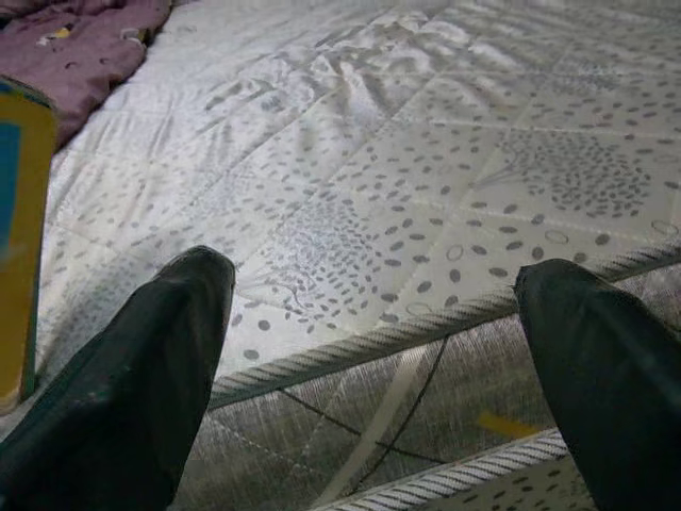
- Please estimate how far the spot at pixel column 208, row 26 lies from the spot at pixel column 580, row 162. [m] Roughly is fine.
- about 0.88 m
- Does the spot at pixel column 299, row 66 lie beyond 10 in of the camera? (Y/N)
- Y
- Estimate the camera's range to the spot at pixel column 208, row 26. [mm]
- about 909 mm
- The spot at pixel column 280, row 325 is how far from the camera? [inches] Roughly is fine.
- about 9 in
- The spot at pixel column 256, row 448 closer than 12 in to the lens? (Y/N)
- Y
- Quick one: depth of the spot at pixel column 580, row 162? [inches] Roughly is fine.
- about 10 in
